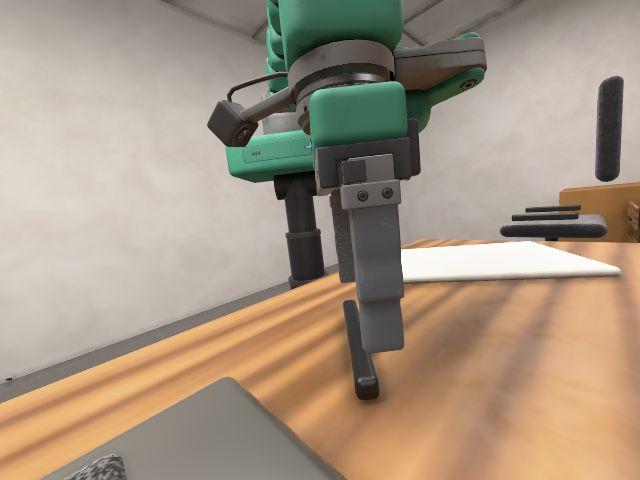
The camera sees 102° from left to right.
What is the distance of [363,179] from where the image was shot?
11.4cm

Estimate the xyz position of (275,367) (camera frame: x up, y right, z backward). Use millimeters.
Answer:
(-104, -36, -212)

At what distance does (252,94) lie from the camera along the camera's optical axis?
2.775 m

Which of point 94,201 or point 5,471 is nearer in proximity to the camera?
point 5,471

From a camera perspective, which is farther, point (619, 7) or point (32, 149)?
point (619, 7)

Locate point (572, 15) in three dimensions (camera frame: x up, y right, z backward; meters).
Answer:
(2.142, 2.409, -2.465)

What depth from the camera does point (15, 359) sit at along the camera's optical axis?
165.9 centimetres

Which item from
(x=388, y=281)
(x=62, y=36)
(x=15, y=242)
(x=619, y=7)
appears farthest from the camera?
(x=619, y=7)

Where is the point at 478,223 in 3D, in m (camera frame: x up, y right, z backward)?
(0.213, 2.051, -3.343)

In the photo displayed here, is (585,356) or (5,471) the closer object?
(5,471)

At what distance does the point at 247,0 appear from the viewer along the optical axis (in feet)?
7.472

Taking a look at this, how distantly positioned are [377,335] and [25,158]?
8.329ft

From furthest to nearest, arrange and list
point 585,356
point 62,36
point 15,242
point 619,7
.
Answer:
point 619,7 > point 62,36 > point 15,242 > point 585,356

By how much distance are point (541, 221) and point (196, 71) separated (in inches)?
121.21

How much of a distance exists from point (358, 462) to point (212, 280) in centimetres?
263.5

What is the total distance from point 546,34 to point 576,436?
3943 millimetres

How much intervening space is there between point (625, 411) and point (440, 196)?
12.680 feet

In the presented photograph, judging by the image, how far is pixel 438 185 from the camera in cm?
361.3

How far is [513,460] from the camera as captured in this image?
0.120 meters

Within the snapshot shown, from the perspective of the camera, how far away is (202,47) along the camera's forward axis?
241.1cm

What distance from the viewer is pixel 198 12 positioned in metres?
2.348

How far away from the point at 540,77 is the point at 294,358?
383.9 cm

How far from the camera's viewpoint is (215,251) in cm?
253.4
